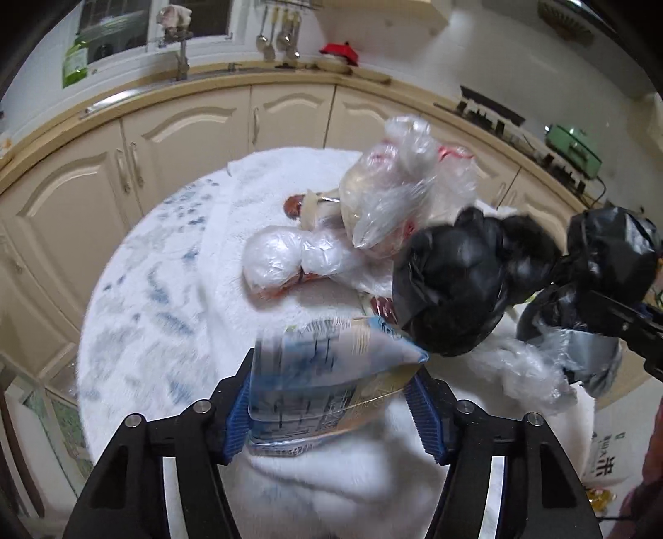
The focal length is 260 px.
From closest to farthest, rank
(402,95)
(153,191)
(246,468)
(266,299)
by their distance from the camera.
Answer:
(246,468) < (266,299) < (153,191) < (402,95)

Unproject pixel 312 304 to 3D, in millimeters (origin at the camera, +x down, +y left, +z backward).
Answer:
(9, 13, -177)

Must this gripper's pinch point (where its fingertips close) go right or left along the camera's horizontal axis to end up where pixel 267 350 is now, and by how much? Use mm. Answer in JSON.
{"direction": "left", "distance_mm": 20}

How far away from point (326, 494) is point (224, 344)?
105 millimetres

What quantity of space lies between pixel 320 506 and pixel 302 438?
0.048 m

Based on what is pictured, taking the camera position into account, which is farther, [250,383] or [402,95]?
[402,95]

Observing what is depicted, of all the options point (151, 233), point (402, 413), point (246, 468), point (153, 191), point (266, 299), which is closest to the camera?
point (246, 468)

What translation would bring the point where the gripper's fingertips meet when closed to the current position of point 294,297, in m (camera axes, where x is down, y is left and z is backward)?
(-0.029, 0.025, -0.047)

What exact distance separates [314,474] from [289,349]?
0.083 meters

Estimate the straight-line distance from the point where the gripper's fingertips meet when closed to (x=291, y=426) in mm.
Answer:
47

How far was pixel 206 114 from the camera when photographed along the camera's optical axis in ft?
1.783

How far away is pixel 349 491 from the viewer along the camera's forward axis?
10.5 cm

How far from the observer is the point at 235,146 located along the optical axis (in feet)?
2.292

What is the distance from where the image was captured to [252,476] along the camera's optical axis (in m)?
0.103

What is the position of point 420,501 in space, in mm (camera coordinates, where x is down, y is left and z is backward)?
(120, -51, -104)

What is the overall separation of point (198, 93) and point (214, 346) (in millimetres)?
717

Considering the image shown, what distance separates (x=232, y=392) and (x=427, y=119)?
94.9cm

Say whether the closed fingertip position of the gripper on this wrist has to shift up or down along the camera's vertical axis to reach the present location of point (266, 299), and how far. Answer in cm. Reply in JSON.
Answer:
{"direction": "up", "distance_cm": 2.9}

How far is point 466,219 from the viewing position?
0.337 ft

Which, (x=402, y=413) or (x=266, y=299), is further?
(x=266, y=299)

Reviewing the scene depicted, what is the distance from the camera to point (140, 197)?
1.774 feet

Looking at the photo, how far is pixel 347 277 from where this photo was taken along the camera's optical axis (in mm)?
165

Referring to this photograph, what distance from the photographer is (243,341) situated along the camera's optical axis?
0.150 m

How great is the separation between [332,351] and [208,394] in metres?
0.091

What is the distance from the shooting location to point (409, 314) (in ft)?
0.375

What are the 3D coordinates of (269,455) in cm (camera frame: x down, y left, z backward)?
(8.5, 3.2, -11.1)
